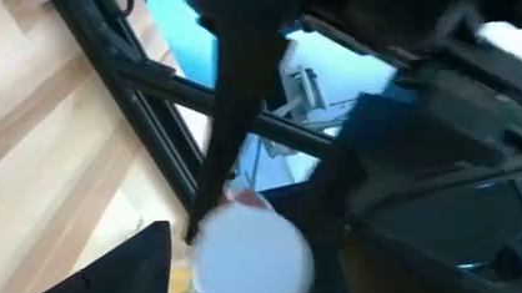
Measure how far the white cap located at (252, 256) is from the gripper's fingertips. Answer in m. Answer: 0.018 m
